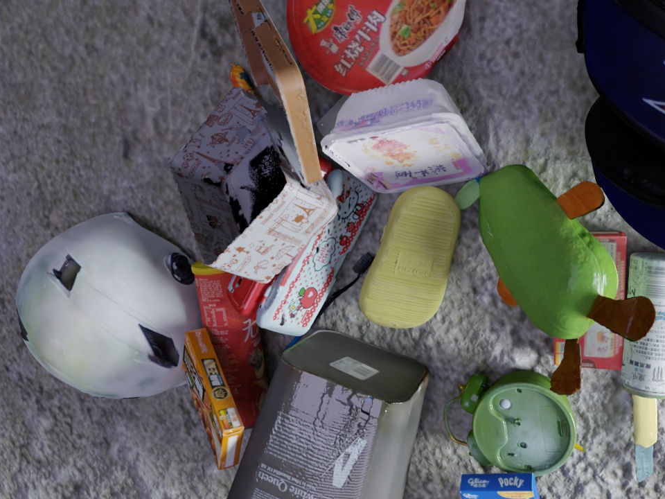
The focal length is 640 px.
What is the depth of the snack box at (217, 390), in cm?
74.2
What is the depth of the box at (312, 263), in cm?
74.1
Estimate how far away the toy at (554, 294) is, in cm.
64.1
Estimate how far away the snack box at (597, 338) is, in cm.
70.2
